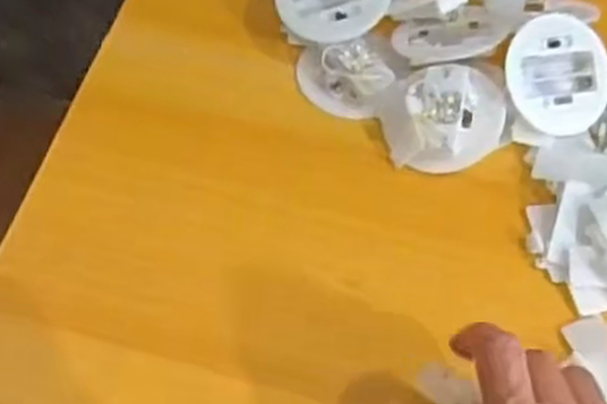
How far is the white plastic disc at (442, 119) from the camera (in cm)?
48.8
